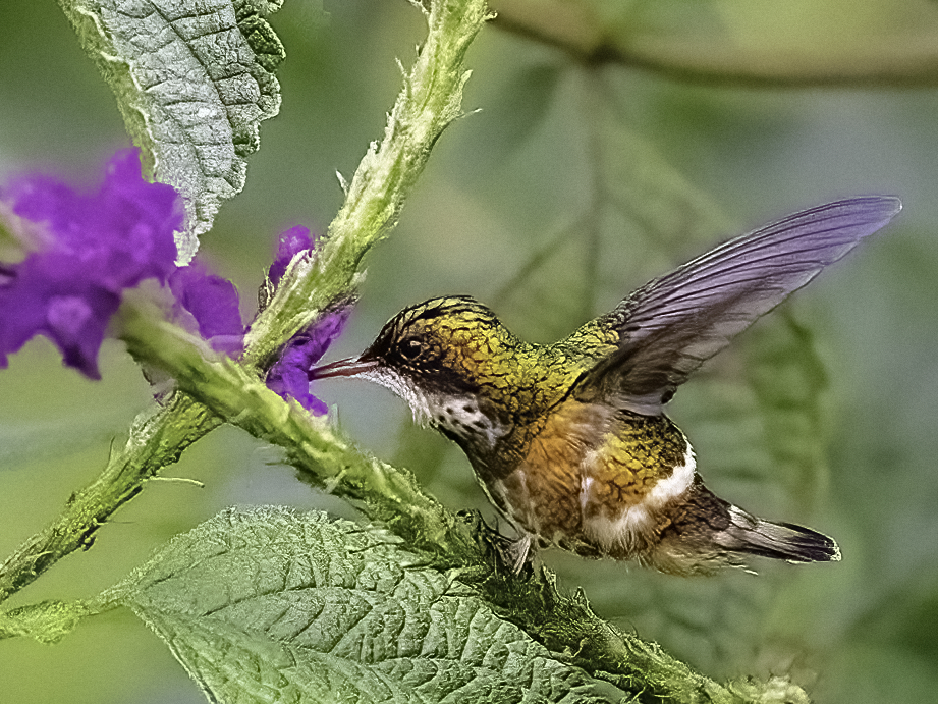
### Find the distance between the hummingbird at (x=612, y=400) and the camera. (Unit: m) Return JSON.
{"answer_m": 0.138}

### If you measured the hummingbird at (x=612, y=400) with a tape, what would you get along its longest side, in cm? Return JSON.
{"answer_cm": 8.3}

